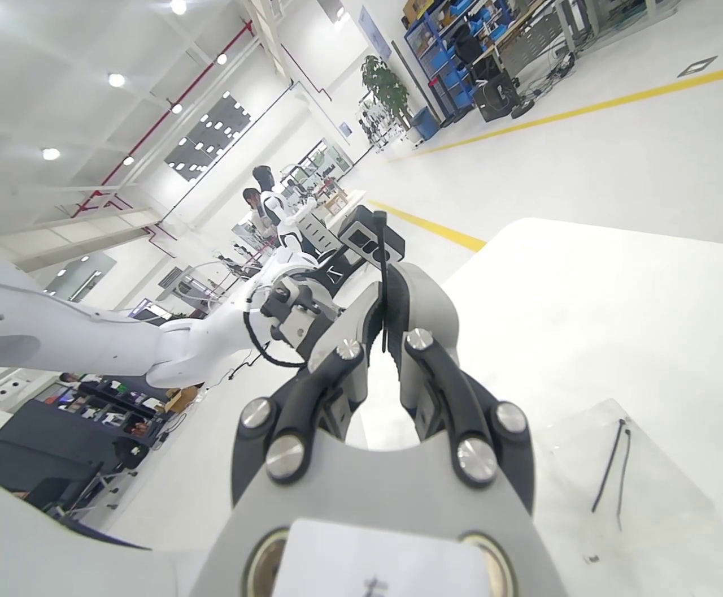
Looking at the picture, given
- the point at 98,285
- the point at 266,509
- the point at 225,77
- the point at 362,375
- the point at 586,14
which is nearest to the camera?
the point at 266,509

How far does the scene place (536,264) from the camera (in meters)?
0.505

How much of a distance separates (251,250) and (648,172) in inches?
246.55

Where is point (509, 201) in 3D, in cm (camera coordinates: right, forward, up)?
(97.1, 192.4, 59.6)

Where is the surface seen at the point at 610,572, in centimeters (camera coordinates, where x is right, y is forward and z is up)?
(20.0, 21.8, -25.8)

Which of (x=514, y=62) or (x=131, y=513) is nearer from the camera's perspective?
(x=131, y=513)

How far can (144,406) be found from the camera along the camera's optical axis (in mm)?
3640

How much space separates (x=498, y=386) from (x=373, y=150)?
6.893 metres

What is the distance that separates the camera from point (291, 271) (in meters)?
0.310

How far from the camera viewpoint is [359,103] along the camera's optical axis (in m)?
5.803

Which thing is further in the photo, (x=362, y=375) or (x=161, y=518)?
(x=161, y=518)

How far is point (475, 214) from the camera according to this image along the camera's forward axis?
6.971ft

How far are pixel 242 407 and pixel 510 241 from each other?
3039 millimetres

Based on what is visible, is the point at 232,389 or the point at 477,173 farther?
the point at 232,389

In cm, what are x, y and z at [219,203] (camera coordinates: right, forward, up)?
(-383.5, 587.7, 177.8)

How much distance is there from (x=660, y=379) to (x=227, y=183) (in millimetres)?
7267

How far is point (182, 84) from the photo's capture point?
532.0 centimetres

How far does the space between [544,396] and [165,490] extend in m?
3.671

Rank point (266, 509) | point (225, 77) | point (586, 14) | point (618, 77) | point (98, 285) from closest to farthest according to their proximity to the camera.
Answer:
point (266, 509) → point (618, 77) → point (586, 14) → point (98, 285) → point (225, 77)

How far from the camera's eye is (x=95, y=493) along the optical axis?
10.328 feet

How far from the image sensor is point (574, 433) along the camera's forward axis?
0.974 ft

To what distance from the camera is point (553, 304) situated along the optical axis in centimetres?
42.4

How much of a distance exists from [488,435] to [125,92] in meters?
7.070
